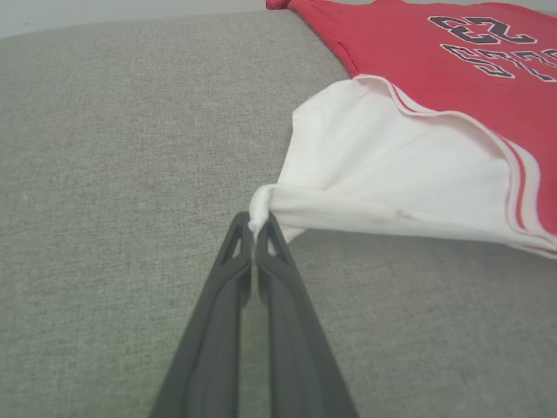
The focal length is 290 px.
Operator: depth check: the spot at [251, 51] vs the spot at [79, 307], which is farther
A: the spot at [251, 51] B: the spot at [79, 307]
Robot: A
Operator: How much distance separates the camera from the spot at [546, 319]?
A: 0.065 meters B: 0.130 meters C: 0.522 meters D: 0.260 meters
Robot: B
Operator: distance from camera to the spot at [369, 337]?
A: 0.122 meters B: 0.058 meters
Robot: A
Operator: Could you tell me how far apart the spot at [546, 319] and the spot at [251, 51] really are?
A: 0.156 meters B: 0.259 meters
Robot: B
Operator: How far away from the viewer does the spot at [143, 129] sit?
A: 0.374 meters B: 0.177 meters
Robot: B
Operator: What's the distance to the spot at [174, 253] from the camera position?
A: 0.067 meters B: 0.134 meters
Robot: B
Operator: Not the pixel distance, the real one: how far is the spot at [198, 226] from the spot at [143, 129]?
A: 0.180 meters B: 0.019 meters C: 0.084 meters D: 0.040 meters
Robot: C
